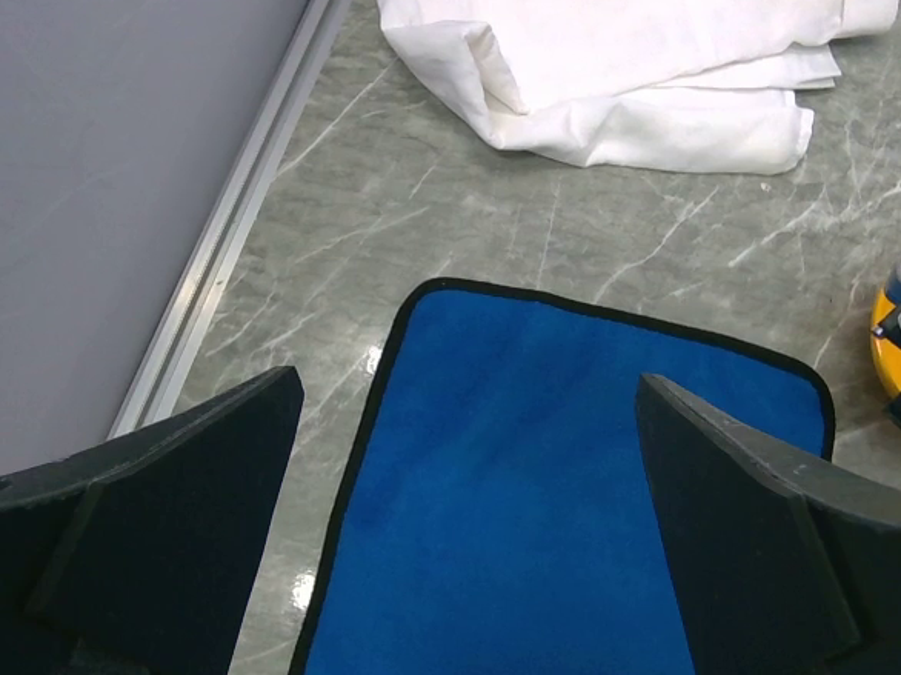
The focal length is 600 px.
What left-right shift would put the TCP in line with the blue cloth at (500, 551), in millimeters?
right: 11 mm
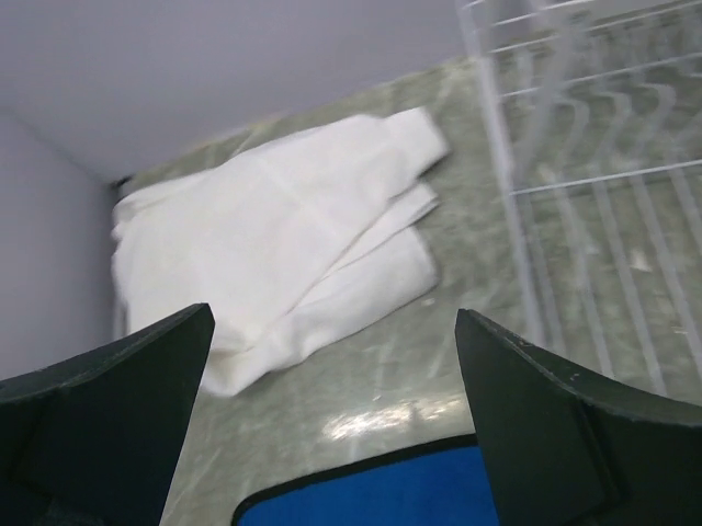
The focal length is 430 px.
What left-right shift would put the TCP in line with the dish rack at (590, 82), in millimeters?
right: 244 mm
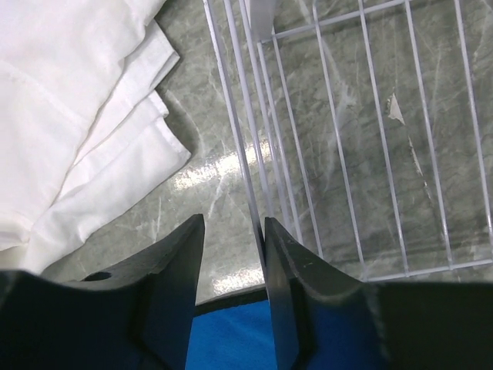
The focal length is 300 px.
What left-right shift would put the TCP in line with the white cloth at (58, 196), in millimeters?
left: 169 mm
